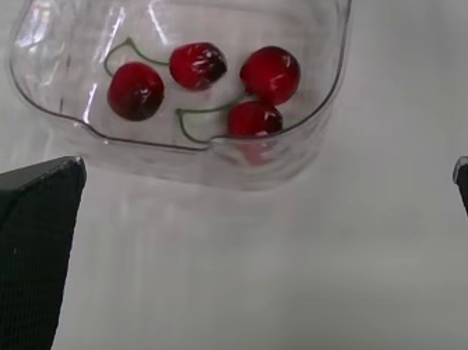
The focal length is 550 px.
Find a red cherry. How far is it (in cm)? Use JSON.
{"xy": [137, 85], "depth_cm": 29.7}
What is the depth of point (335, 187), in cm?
28.5
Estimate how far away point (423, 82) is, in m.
0.310
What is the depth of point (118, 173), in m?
0.293
